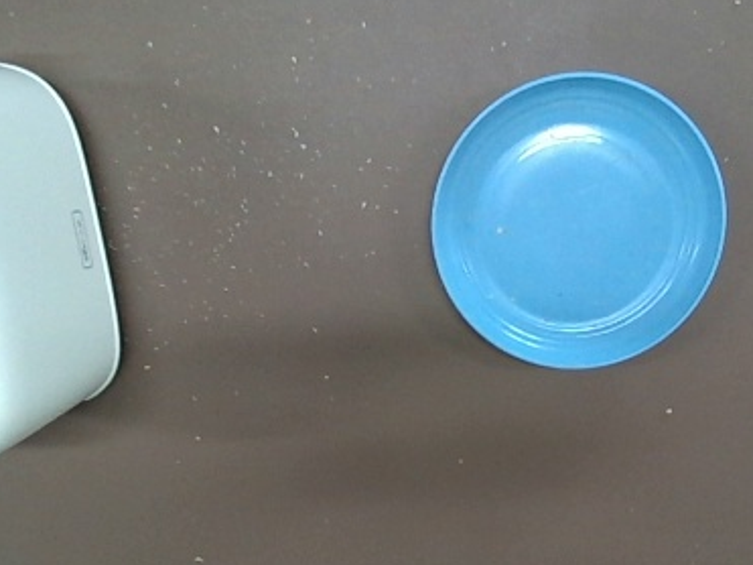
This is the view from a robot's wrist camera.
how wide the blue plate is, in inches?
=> 7.7
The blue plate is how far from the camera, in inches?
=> 21.3
